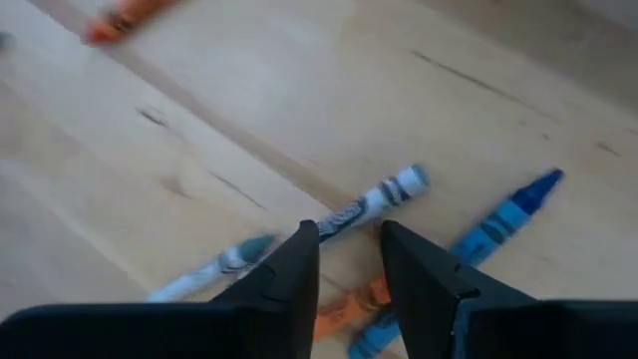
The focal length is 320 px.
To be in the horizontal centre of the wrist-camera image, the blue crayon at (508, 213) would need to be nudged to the left.
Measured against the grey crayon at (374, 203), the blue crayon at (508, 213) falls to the right in the image.
